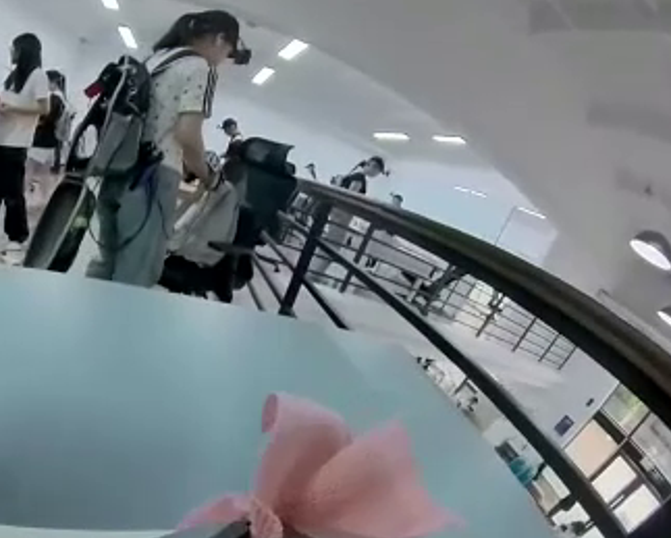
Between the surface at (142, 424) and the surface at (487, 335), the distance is 599.7cm.
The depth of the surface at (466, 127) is 364.1cm.
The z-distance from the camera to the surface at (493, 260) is 64.5cm.
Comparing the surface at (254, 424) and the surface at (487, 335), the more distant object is the surface at (487, 335).
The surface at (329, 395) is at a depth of 36.7cm.
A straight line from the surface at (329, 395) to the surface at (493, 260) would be 46.2cm long.
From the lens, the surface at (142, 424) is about 19.9cm away.
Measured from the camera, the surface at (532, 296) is 55.5cm away.
